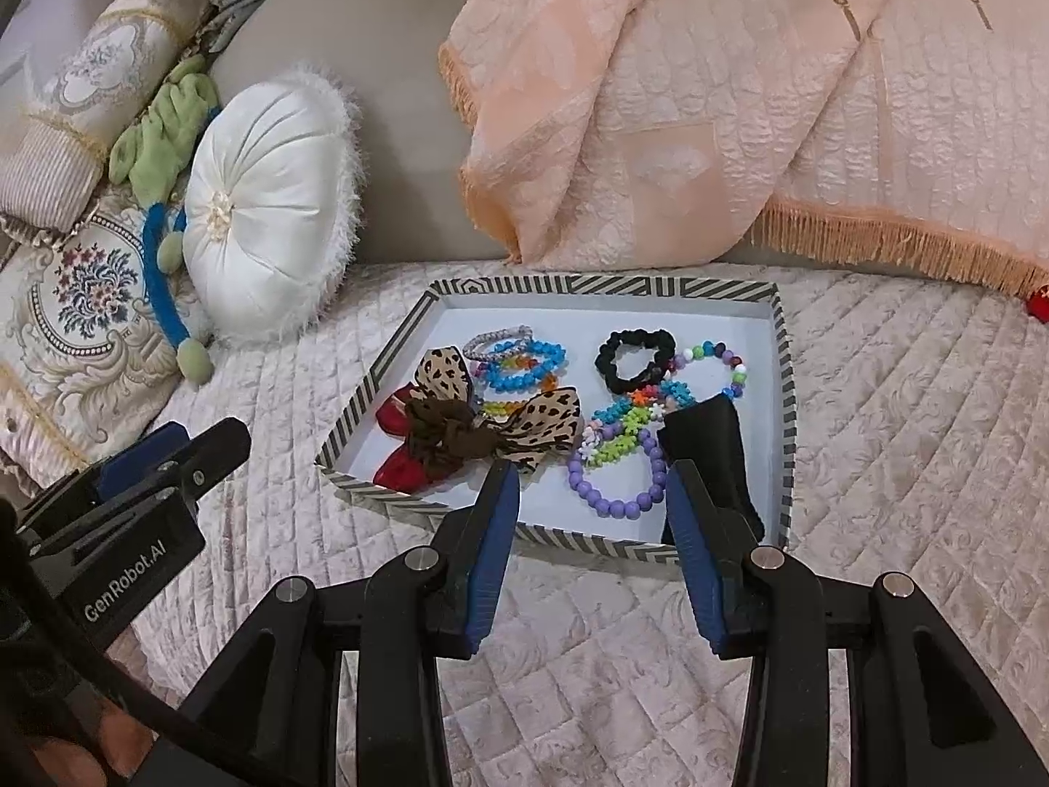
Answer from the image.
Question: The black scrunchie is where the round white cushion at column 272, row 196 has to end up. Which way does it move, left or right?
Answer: right

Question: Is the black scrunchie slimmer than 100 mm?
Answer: Yes.

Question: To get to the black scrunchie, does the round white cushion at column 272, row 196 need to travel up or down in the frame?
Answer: down

